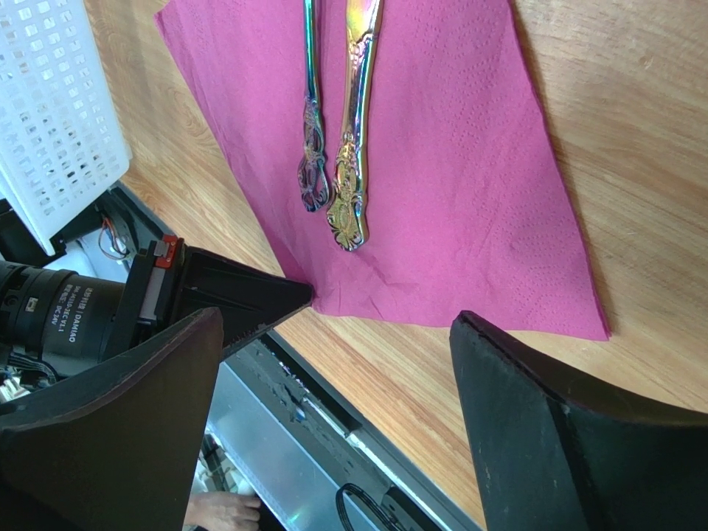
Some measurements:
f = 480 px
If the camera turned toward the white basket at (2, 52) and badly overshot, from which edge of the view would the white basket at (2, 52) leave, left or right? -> Right.
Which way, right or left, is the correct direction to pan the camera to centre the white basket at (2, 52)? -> Left.
